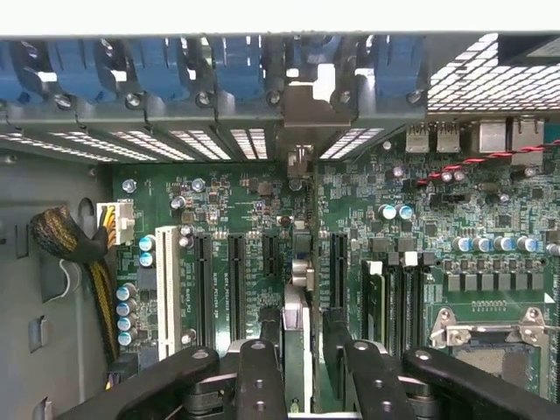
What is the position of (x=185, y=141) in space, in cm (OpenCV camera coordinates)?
(-3.6, -2.8, 13.4)

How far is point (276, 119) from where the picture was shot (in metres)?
0.10

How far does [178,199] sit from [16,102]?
0.370 ft

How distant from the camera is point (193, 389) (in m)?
0.09

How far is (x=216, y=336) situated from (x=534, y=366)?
0.657ft

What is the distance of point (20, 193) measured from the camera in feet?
0.47

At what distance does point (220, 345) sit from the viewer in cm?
21.1

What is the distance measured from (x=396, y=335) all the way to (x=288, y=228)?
0.09 metres

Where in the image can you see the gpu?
[297, 289]

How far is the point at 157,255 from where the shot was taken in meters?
0.20

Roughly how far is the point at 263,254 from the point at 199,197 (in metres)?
0.05

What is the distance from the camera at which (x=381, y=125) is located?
0.365 feet

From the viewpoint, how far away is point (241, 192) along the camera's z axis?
210 mm

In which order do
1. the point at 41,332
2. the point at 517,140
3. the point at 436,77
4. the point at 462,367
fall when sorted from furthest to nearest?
the point at 517,140 → the point at 41,332 → the point at 436,77 → the point at 462,367

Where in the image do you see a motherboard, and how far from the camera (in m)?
[218, 210], 0.210 m

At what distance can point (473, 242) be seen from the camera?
0.691ft

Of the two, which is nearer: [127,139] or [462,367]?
[462,367]

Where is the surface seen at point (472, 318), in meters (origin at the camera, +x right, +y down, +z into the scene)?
(0.121, 0.065, 0.214)

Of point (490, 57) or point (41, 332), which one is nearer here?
point (490, 57)
